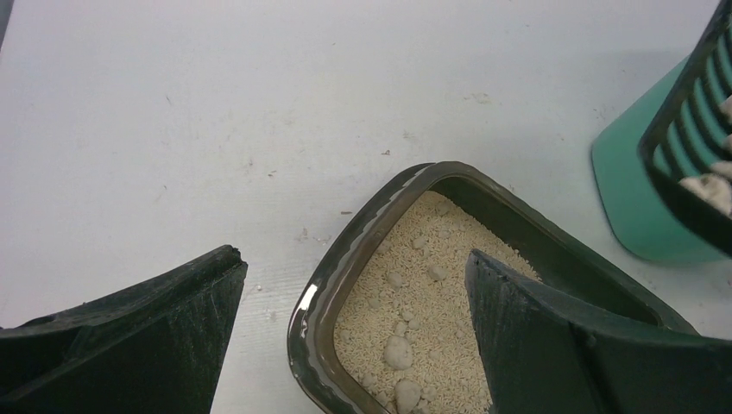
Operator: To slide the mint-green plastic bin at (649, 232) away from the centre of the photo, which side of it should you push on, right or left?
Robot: left
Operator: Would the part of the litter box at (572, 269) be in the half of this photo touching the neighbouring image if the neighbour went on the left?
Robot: no
